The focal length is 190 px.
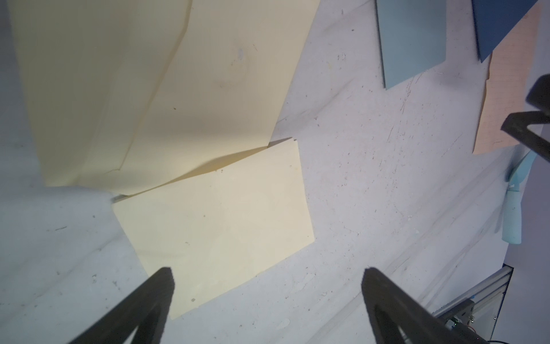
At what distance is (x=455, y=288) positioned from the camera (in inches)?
15.46

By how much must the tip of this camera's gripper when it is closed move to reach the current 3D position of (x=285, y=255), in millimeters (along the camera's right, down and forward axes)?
(15, 31, 102)

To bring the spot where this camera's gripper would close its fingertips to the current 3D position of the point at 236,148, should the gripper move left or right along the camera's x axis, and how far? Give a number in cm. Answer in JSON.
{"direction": "left", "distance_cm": 2.7}

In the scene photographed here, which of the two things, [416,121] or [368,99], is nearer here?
[368,99]

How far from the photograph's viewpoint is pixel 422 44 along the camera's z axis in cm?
21.8

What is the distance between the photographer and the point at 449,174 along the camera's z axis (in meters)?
0.298

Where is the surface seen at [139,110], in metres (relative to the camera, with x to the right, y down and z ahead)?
(-0.084, -0.036, 0.124)

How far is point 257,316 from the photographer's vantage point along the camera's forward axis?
200 millimetres

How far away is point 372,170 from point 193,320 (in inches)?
9.10

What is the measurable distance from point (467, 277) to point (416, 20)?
491 mm

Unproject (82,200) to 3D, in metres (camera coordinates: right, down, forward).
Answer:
(-0.120, 0.018, 0.124)

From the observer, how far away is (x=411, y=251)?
0.296m

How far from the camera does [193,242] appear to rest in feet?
0.515

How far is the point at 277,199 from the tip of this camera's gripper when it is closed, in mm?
89

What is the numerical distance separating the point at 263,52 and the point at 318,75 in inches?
2.14

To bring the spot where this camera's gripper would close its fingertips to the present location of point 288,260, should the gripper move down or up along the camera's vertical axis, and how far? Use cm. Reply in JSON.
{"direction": "down", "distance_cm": 3.8}

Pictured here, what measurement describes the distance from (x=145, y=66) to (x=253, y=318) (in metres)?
0.225

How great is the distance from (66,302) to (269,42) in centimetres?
22.5

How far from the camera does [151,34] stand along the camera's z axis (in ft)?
0.390

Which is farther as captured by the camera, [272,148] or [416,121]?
[416,121]

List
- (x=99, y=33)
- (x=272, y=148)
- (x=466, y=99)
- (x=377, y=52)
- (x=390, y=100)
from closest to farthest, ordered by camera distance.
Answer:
(x=99, y=33) → (x=272, y=148) → (x=377, y=52) → (x=390, y=100) → (x=466, y=99)

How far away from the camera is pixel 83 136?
0.116 m

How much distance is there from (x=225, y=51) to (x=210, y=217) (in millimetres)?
118

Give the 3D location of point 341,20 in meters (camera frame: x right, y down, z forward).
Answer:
(0.062, -0.123, 0.171)

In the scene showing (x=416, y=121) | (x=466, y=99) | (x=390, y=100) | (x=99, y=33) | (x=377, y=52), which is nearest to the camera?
(x=99, y=33)

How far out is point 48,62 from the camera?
103 millimetres
